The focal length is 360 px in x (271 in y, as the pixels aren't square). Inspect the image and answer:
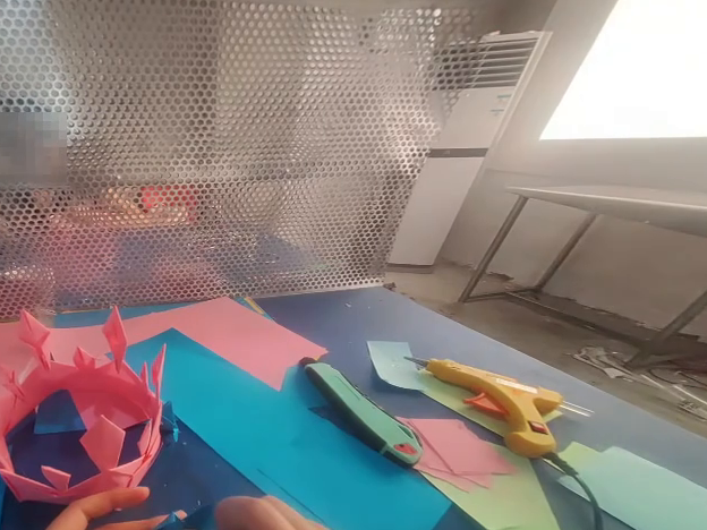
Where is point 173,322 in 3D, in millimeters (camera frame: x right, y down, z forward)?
(-219, 98, 434)

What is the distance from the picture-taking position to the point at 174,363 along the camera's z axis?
14.45 inches

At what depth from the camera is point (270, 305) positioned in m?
0.579

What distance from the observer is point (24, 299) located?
39.5 centimetres

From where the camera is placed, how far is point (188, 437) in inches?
10.86

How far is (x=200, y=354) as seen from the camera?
39.6 centimetres

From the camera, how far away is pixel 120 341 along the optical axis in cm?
24.2

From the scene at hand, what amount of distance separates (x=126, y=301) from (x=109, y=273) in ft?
0.302

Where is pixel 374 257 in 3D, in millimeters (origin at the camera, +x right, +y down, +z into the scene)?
(31, -17, 708)

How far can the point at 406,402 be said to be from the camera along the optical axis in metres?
0.406

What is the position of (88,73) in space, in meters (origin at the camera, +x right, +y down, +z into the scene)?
(-0.879, -0.945, 1.120)

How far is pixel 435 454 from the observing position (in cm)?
34.4

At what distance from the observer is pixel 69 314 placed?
41.0 cm
